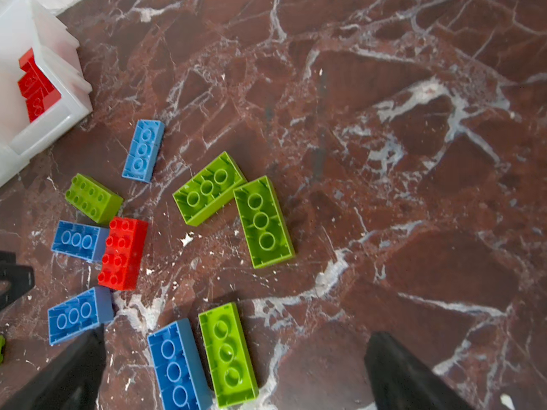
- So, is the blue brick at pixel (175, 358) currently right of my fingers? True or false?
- false
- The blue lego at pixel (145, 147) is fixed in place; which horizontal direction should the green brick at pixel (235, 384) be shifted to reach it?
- left
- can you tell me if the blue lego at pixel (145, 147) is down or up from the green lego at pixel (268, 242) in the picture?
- up
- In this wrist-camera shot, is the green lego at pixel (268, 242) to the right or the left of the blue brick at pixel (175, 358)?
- right
